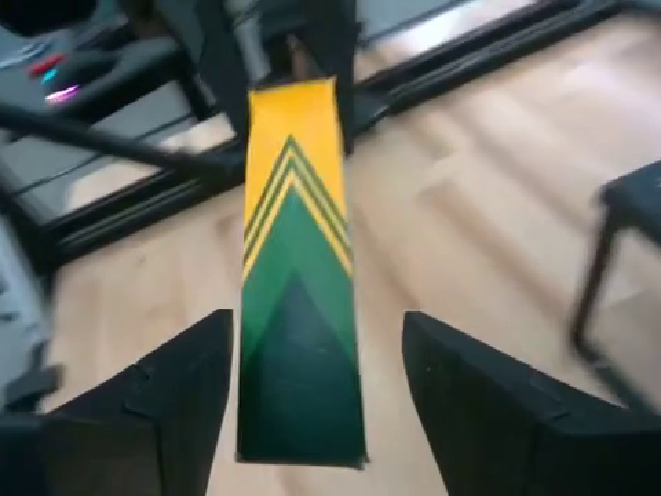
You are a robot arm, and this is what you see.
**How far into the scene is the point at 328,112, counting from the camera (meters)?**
Approximately 0.12 m.

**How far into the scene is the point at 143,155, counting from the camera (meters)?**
Approximately 0.45 m.

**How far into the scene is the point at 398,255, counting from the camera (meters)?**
Approximately 0.39 m.

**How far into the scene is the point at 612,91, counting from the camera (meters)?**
Approximately 0.47 m.

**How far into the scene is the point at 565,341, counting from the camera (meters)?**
Approximately 0.31 m.

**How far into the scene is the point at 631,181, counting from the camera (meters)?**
Approximately 0.21 m.

